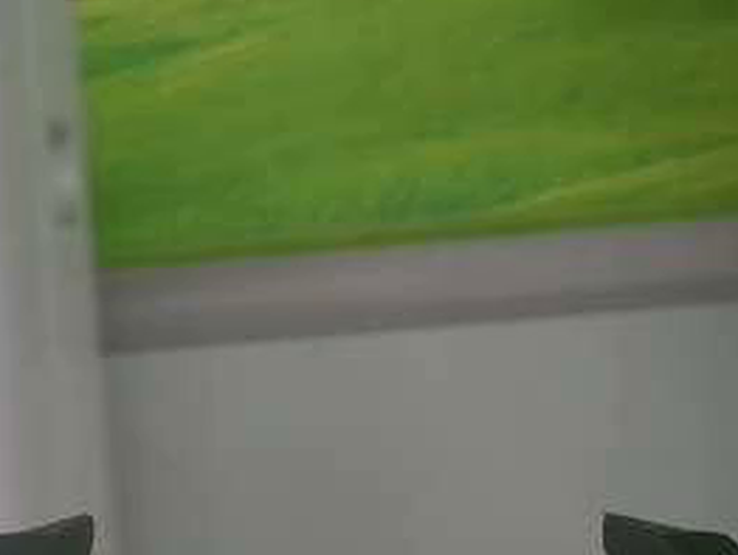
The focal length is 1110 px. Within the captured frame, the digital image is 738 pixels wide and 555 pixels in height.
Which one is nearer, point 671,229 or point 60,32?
point 60,32

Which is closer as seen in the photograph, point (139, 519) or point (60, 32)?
point (60, 32)

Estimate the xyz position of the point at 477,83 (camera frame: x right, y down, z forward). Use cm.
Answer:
(10.7, -19.4, 111.7)

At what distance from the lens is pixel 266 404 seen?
43.92 inches

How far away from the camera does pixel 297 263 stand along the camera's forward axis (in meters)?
1.114

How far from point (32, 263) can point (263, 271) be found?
460 millimetres

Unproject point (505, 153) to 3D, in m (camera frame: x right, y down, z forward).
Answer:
(0.134, -0.124, 1.119)

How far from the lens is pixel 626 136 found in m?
1.122

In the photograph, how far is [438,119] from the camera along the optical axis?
1.116 m

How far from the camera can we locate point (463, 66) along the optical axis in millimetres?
1116

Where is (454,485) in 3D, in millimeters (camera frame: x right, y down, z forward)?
(85, 209, 1123)

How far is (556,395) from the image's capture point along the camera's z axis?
3.687ft

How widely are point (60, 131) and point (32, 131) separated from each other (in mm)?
94

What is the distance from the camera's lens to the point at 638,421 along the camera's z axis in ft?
3.694

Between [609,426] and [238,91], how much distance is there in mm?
501

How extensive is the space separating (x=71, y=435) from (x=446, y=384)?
1.554ft

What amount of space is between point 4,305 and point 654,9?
762 mm

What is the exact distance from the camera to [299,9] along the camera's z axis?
1.111m

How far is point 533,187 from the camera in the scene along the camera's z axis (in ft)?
3.674

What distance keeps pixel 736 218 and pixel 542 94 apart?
228 mm
